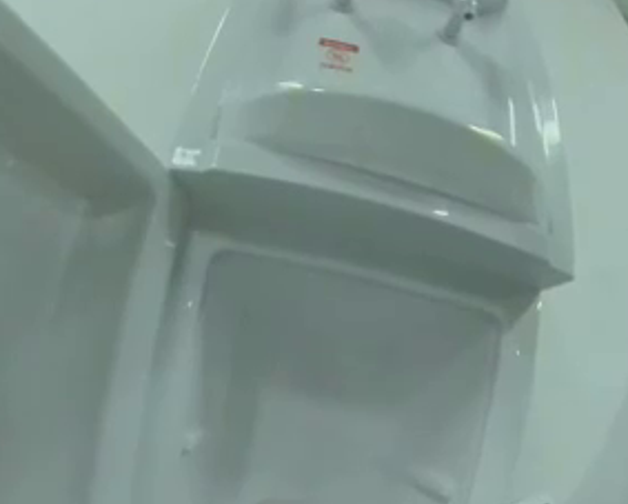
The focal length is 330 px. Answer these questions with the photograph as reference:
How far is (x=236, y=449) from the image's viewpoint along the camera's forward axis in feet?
1.01

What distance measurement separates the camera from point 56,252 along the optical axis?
0.14 metres

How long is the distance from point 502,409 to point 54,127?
0.32m

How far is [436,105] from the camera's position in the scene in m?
0.29

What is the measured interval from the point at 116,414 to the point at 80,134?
143 millimetres

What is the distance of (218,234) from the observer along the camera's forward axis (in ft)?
0.75

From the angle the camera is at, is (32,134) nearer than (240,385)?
Yes

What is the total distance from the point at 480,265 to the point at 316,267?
0.391 ft

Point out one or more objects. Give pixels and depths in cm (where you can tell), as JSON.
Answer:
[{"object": "white open cabinet", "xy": [338, 358], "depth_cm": 36.2}, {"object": "clear plastic shelf", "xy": [371, 136]}]

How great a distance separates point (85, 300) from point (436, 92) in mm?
317

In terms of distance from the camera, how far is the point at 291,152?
0.21 m

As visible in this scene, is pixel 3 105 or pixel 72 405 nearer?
pixel 3 105

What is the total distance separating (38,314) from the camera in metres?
0.13

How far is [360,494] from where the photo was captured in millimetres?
309

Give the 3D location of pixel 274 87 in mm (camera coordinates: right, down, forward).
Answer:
(-22, -99, 205)

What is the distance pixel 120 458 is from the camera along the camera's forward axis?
0.14 metres

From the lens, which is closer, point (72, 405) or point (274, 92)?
point (72, 405)

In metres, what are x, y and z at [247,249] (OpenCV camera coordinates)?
(-0.045, -0.003, 0.232)
